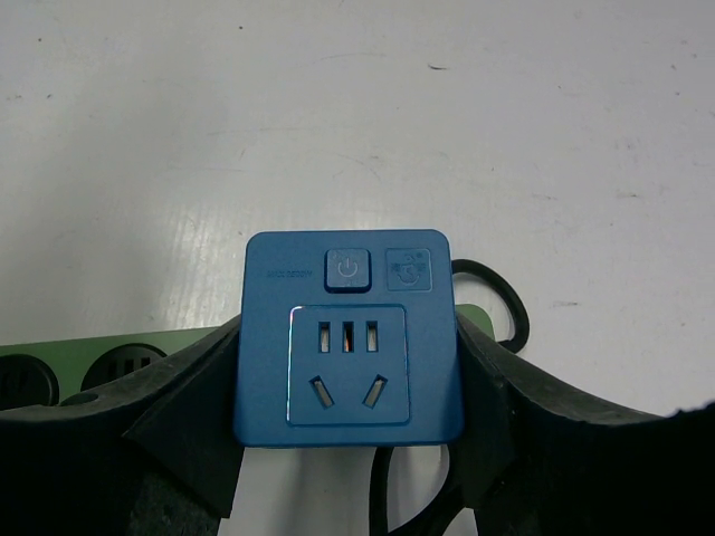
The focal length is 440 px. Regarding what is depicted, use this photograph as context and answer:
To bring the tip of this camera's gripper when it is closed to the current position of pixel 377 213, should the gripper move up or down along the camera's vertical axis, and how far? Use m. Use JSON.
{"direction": "up", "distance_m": 0.045}

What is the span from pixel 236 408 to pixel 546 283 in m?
0.176

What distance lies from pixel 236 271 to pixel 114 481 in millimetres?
152

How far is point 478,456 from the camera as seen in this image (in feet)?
0.324

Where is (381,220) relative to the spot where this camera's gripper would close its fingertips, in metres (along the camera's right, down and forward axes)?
(0.013, -0.042, 0.078)

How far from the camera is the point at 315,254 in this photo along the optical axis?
0.388ft

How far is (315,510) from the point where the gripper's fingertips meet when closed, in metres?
0.095

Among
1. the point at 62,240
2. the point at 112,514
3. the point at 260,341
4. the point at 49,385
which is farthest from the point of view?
the point at 62,240

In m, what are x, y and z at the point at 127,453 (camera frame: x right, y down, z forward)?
(-0.037, 0.029, 0.067)

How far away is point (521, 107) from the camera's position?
0.257 m

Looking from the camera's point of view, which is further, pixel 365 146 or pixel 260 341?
pixel 365 146

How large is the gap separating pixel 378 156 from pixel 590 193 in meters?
0.121

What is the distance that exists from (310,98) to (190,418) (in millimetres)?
197

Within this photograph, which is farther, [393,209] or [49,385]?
[393,209]

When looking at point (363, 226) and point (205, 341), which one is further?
point (363, 226)

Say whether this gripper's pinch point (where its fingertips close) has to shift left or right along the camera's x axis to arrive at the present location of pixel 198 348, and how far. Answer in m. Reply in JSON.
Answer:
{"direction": "left", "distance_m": 0.036}

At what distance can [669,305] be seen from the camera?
231mm

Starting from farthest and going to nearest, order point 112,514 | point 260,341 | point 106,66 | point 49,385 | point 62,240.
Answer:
point 106,66 → point 62,240 → point 49,385 → point 260,341 → point 112,514

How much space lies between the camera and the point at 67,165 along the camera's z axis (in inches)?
8.56

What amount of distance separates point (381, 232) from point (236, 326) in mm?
50

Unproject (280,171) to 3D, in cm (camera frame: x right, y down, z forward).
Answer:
(-4.5, -4.9, 22.9)

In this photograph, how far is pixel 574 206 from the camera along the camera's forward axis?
0.242m

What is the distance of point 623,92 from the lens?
0.884ft

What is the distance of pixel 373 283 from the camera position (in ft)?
0.382

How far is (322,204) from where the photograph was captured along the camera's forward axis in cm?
22.6

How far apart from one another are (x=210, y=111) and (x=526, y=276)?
18.9 cm

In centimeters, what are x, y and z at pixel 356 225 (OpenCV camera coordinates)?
(-0.5, -2.1, 22.5)
